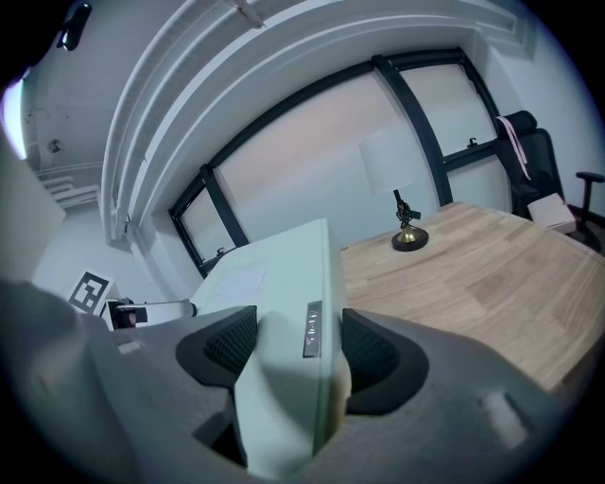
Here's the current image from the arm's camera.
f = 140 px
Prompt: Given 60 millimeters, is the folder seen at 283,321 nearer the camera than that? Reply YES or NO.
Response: NO

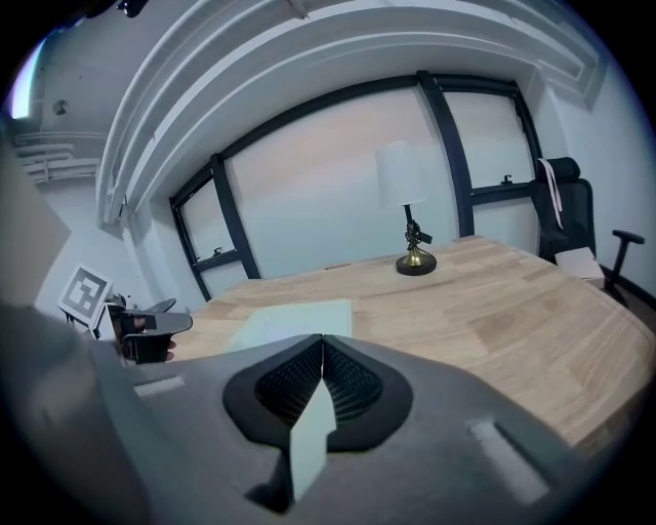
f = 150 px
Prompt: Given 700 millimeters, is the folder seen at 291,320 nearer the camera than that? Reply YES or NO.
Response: YES

